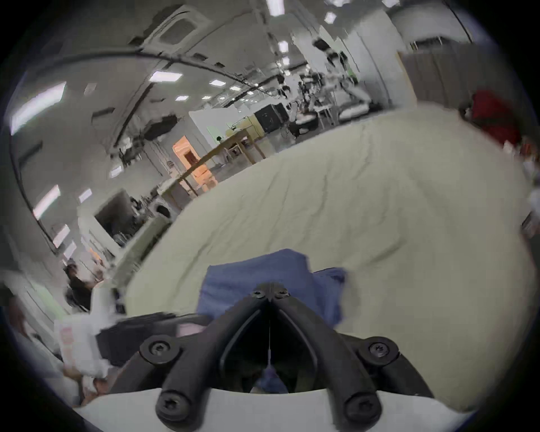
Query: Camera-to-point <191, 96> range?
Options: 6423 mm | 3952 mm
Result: 6423 mm
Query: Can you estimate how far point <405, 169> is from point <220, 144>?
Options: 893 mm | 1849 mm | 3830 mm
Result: 1849 mm
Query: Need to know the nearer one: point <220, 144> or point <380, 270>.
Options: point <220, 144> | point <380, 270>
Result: point <380, 270>
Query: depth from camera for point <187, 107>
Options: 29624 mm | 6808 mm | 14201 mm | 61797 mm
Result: 6808 mm
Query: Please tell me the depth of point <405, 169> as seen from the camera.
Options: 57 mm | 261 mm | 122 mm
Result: 261 mm
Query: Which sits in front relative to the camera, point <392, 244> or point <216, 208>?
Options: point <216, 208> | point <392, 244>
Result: point <392, 244>
